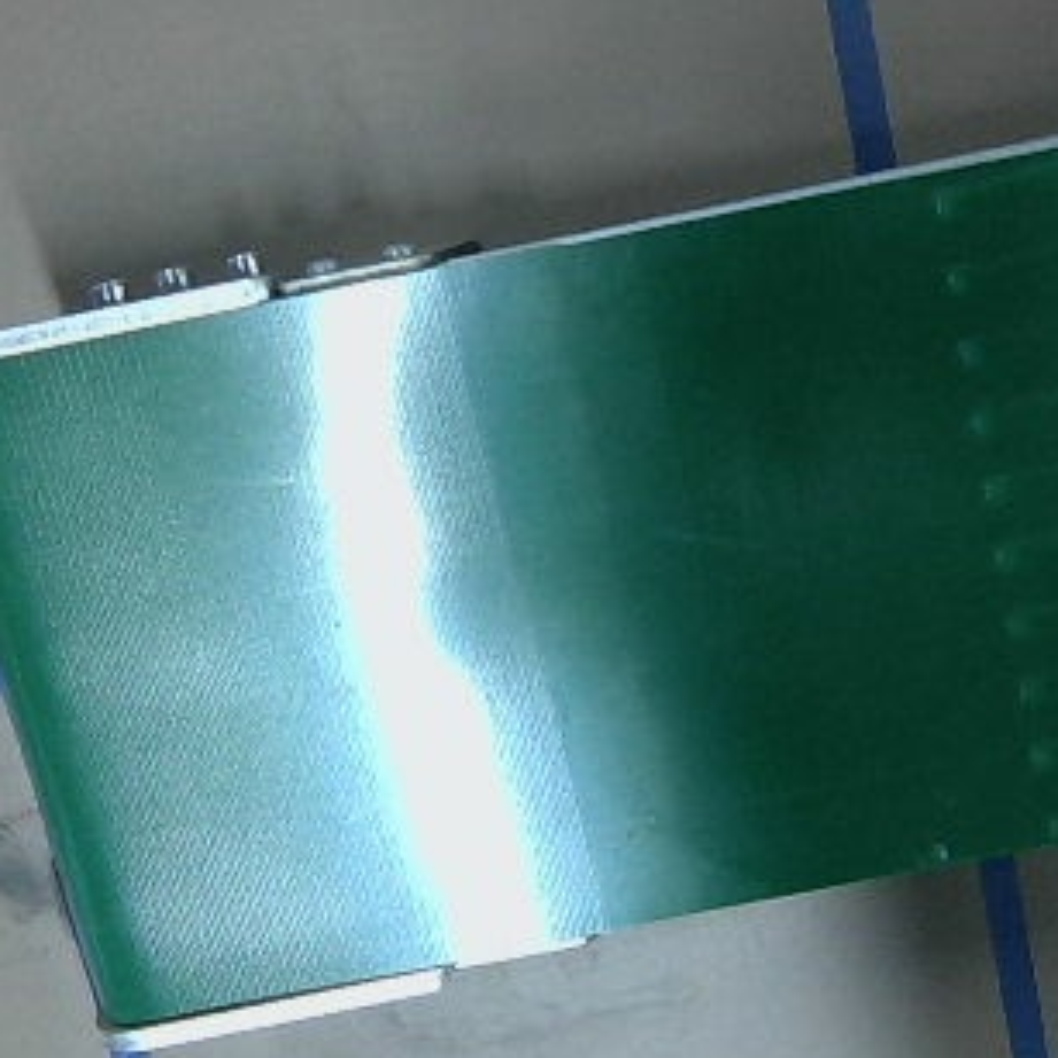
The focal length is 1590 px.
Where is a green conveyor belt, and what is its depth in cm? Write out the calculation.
Position in the image: (522, 597)
Opposite edges: (862, 185), (995, 851)
Apparent span = √((995 − 862)² + (851 − 185)²) = 679 px
True span ≈ 14.7 cm
Depth = focal length × true span / apparent span = 1590 × 14.7 / 679 = 34.4 cm
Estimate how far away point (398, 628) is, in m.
0.343
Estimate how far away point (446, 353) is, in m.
0.332
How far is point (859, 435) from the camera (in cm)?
33.7
